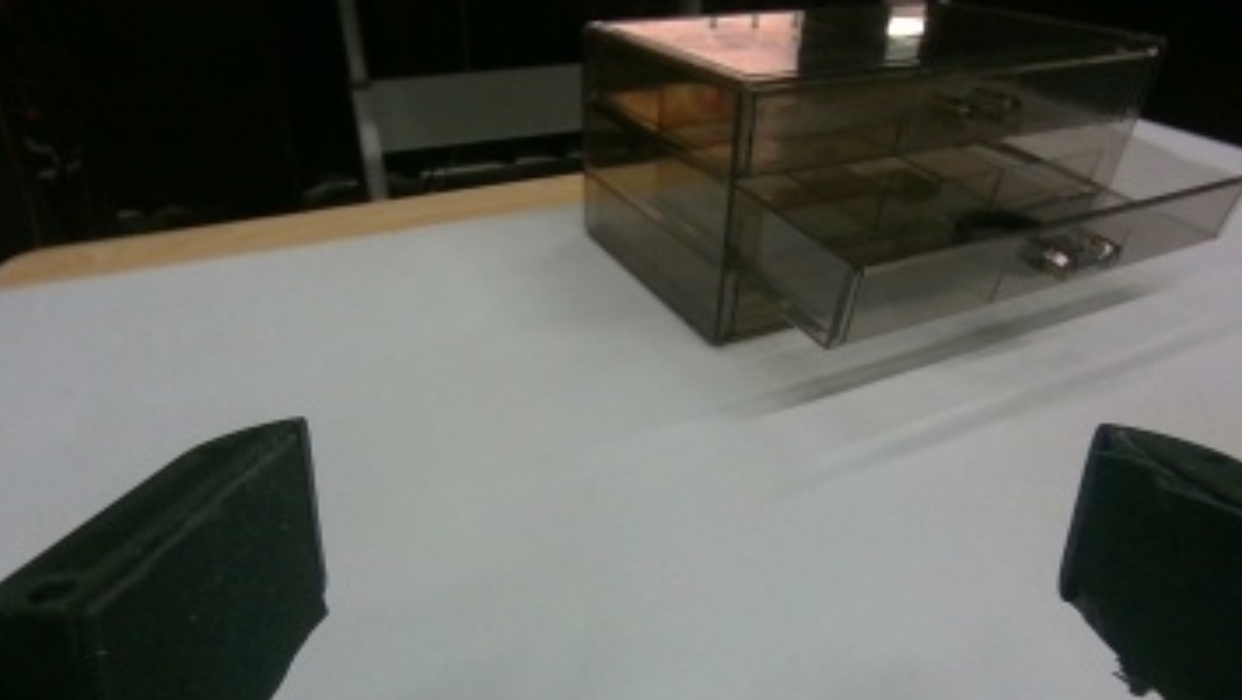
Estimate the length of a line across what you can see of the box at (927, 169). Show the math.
Physical size ≈ 27.4 cm
Endpoints: (587, 191), (1174, 154)
Apparent size = √((1174 − 587)² + (191 − 154)²) = 588 px
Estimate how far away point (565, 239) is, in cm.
40.5
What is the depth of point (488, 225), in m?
0.420
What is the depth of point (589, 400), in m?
0.294
